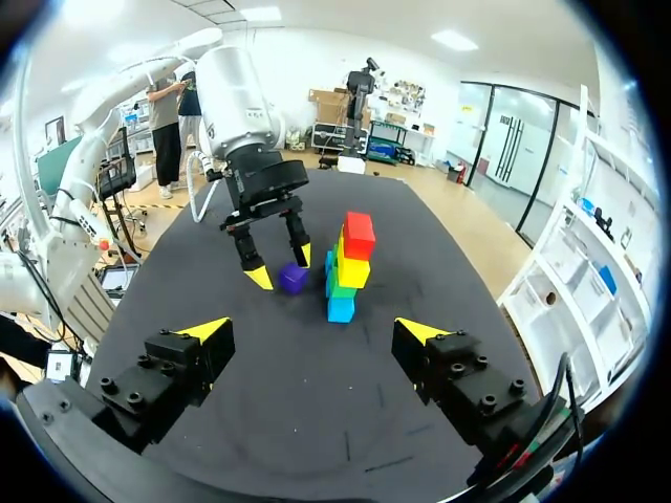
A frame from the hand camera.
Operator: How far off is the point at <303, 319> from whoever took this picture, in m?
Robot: Its depth is about 0.284 meters.
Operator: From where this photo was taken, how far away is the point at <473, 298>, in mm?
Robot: 341 millimeters.
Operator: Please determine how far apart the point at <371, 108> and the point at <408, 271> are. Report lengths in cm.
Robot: It's about 440.8 centimeters.
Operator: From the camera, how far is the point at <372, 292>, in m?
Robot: The point at <372, 292> sits about 0.336 meters away.
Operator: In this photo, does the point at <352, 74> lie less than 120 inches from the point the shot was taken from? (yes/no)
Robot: yes
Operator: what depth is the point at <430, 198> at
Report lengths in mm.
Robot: 2813 millimeters.
